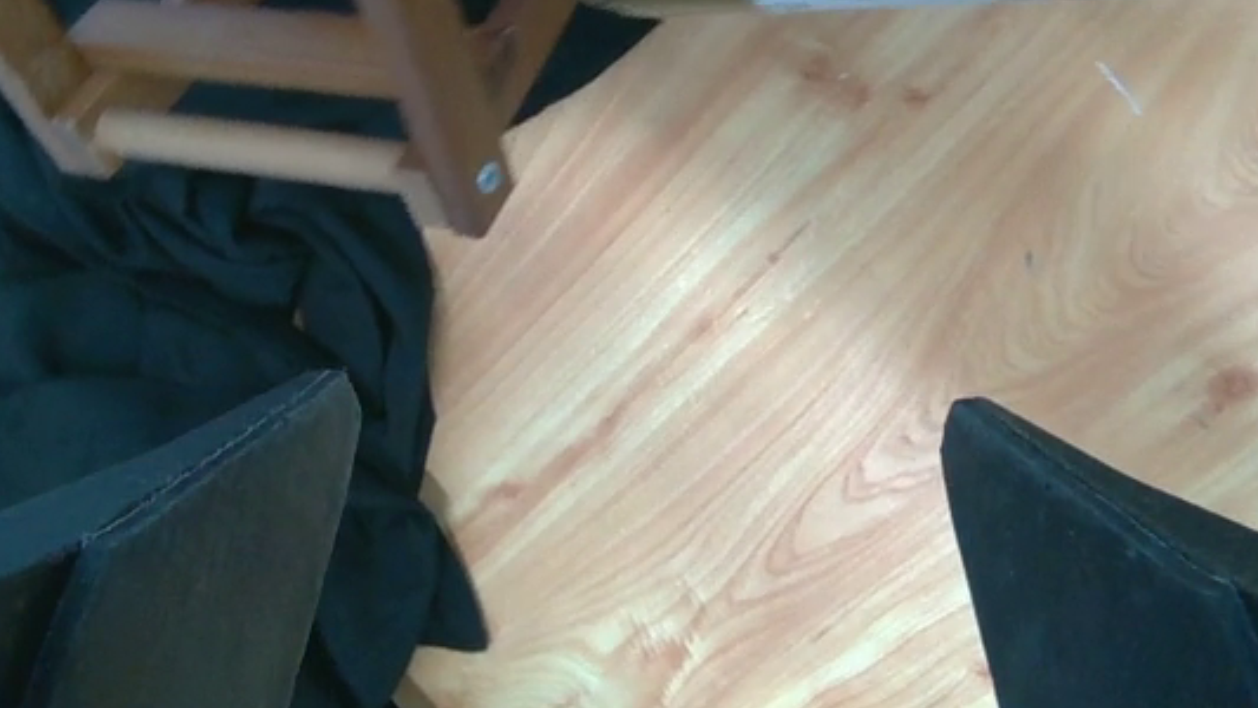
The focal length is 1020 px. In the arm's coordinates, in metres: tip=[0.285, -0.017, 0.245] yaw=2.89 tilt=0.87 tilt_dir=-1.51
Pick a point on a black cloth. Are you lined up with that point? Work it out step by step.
Black cloth: pixel (178, 282)
Spot straight below the gripper: (877, 298)
Error right in the picture: about -0.279 m
Error up in the picture: about -0.002 m
Picture right, in the arm's axes = (cos(yaw), sin(yaw)) = (cos(2.89), sin(2.89)) = (-0.969, 0.249)
Picture up, in the arm's axes = (-sin(yaw), cos(yaw)) = (-0.249, -0.969)
Move = error right * picture right + error up * picture up = -0.279 * (-0.969, 0.249) + (-0.002) * (-0.249, -0.969) = (0.271, -0.068) m
Goal = tip + move = (0.285, -0.017) + (0.271, -0.068) = (0.556, -0.085) m
Distance to move = sqrt(0.271^2 + (-0.068)^2) = 0.279 m
Lined up (within 0.02 m)? 0.279 >= 0.02, so no
